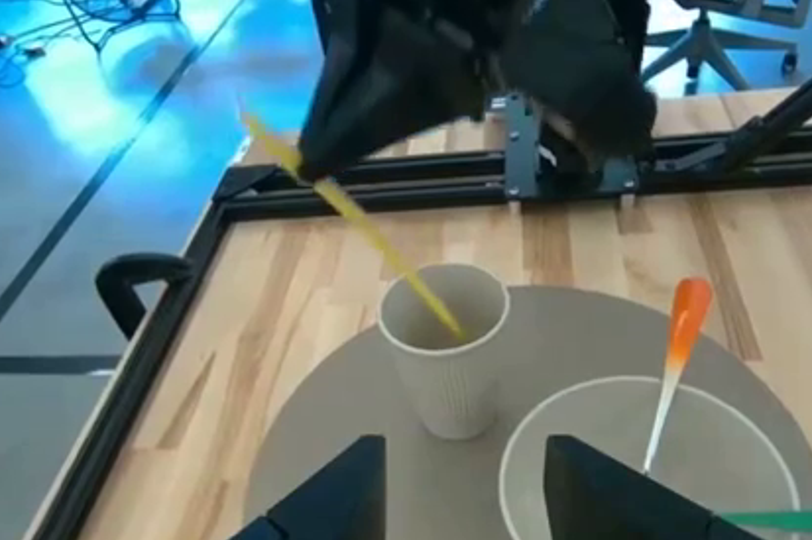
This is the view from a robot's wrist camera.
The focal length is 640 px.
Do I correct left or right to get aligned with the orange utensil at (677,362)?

The orange utensil at (677,362)? right.

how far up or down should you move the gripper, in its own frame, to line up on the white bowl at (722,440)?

It's 11.4 centimeters down in the gripper's frame.

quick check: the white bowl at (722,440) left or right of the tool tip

Right, I think.

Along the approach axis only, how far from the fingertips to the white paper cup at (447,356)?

Looks like 26.0 centimeters.

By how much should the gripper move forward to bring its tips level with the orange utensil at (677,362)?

Approximately 25.7 centimeters.

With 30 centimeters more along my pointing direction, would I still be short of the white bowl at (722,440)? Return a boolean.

false

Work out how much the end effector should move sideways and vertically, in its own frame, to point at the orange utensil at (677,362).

Move 14.7 centimeters right and 7.6 centimeters down.

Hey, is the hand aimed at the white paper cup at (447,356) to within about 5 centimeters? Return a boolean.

false

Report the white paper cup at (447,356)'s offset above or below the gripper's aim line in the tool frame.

Move 7.3 centimeters down.

